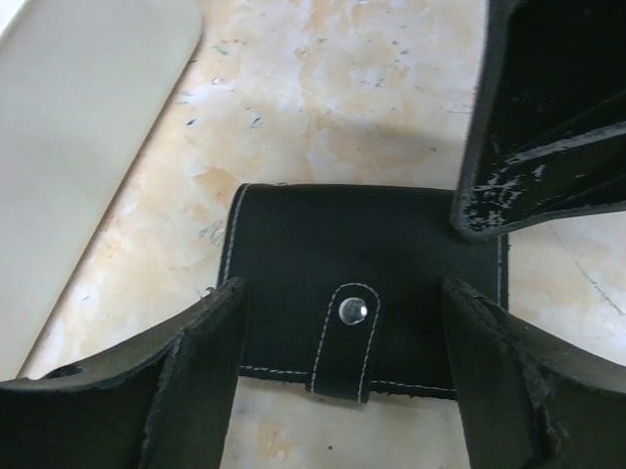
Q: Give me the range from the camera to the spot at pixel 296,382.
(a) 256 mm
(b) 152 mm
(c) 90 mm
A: (b) 152 mm
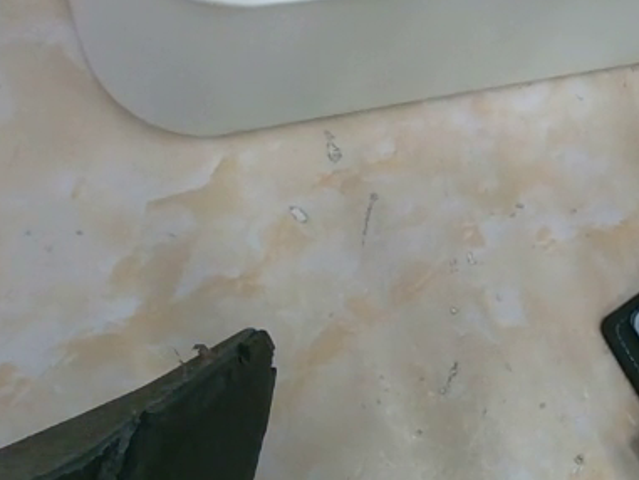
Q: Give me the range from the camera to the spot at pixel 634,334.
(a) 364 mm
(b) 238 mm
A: (b) 238 mm
